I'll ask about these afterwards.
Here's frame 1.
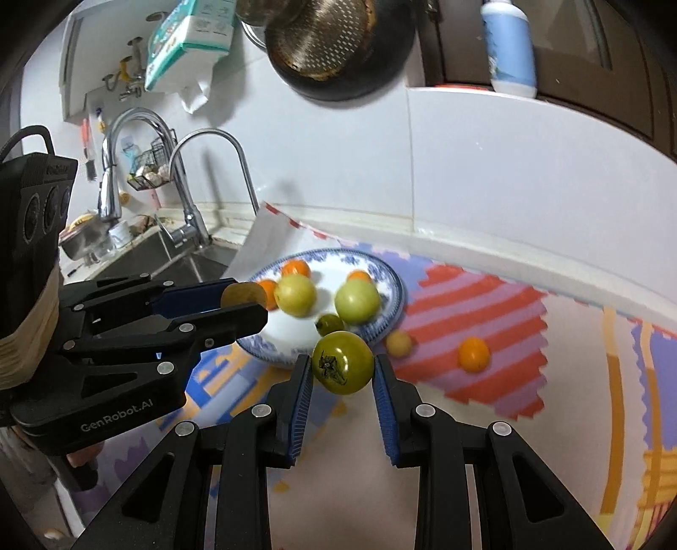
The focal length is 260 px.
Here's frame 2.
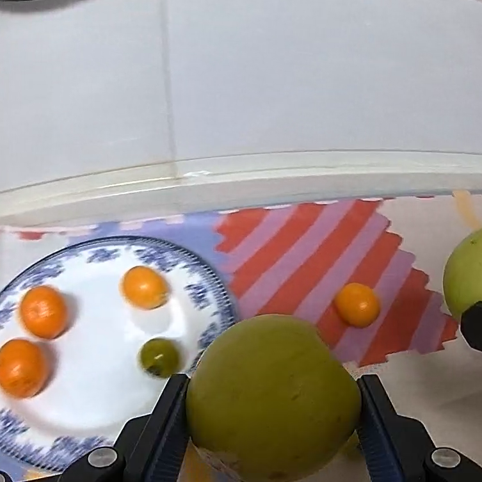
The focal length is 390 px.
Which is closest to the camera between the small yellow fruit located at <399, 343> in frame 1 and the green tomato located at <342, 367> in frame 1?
the green tomato

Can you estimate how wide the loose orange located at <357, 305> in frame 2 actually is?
approx. 3.4 centimetres

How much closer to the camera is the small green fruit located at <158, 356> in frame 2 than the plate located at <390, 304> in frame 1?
5.3 centimetres

